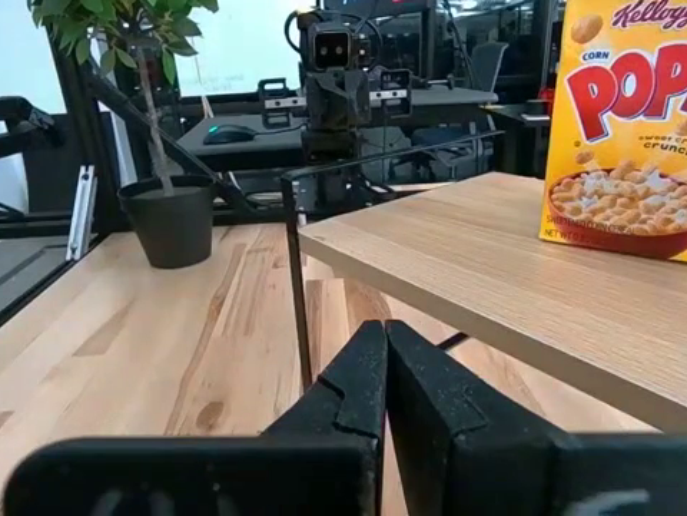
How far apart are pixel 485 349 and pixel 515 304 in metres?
0.239

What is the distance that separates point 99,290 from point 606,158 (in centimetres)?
54.1

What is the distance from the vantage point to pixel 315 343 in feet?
1.404

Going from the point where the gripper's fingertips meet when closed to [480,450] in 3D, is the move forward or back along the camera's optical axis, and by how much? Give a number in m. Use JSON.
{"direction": "back", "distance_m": 0.058}

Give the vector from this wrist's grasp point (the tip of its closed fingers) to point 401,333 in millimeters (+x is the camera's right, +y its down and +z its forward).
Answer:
(1, -3, -12)

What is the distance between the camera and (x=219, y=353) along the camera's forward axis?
1.381ft

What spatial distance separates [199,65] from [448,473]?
3.773m

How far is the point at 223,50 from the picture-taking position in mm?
3319

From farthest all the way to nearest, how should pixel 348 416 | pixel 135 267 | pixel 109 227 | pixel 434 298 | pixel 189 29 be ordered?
pixel 109 227 > pixel 135 267 > pixel 189 29 > pixel 434 298 > pixel 348 416

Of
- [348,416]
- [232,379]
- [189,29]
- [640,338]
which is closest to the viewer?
[348,416]

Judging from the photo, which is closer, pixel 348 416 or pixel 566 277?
pixel 348 416

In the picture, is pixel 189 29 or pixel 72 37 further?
pixel 189 29

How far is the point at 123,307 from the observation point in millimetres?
508

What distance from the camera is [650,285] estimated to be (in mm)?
190

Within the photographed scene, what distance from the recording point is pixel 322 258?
256 mm

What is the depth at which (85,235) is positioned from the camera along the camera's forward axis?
669 millimetres

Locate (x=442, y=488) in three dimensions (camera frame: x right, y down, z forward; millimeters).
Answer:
(13, 31, 63)

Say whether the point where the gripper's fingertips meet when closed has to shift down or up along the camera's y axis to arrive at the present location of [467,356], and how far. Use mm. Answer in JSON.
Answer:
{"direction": "down", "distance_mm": 66}

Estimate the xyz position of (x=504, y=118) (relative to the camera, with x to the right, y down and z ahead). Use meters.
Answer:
(0.899, -0.780, 2.593)

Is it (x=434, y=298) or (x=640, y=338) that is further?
(x=434, y=298)

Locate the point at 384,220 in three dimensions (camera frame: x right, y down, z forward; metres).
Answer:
(0.025, -0.023, 0.285)

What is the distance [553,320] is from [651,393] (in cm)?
4.2

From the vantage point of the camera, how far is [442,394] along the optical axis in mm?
69

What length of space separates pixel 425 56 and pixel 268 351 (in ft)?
4.379

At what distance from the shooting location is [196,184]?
64.9cm

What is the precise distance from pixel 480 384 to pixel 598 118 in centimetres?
18.0

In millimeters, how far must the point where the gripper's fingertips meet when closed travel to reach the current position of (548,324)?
87
